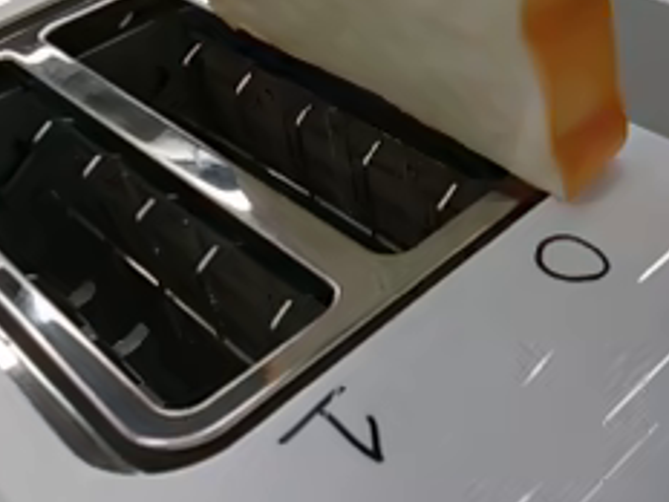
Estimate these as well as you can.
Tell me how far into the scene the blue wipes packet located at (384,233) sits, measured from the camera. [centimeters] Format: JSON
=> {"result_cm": null}
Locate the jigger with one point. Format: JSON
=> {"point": null}
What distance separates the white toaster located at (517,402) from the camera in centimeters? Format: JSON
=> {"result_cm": 13.0}
